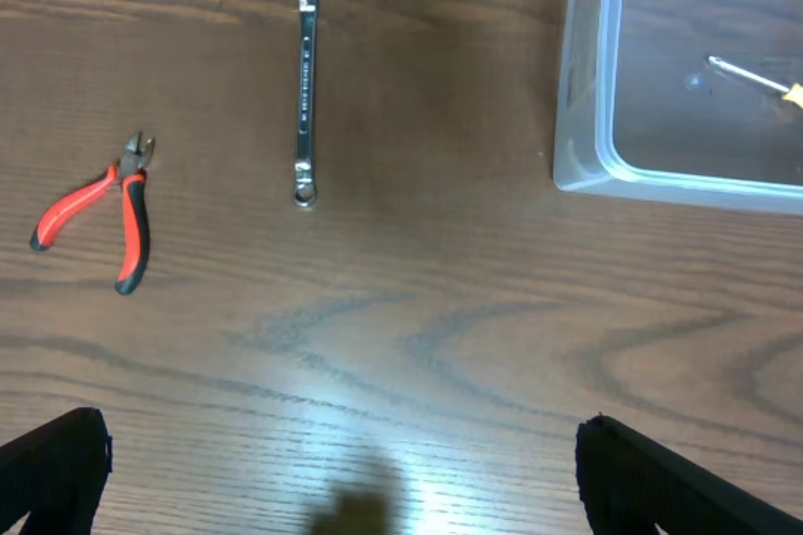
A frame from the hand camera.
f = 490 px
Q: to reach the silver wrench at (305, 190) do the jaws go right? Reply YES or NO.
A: NO
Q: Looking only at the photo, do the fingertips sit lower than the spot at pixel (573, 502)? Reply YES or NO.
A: NO
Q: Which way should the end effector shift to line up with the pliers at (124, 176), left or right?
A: left
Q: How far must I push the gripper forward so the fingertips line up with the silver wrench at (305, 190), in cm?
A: 24.5 cm
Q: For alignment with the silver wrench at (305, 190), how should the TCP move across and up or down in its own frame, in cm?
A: left: 2.6 cm, down: 2.4 cm
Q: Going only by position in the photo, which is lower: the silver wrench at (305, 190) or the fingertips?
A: the fingertips
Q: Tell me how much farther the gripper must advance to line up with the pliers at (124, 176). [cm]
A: 25.7 cm
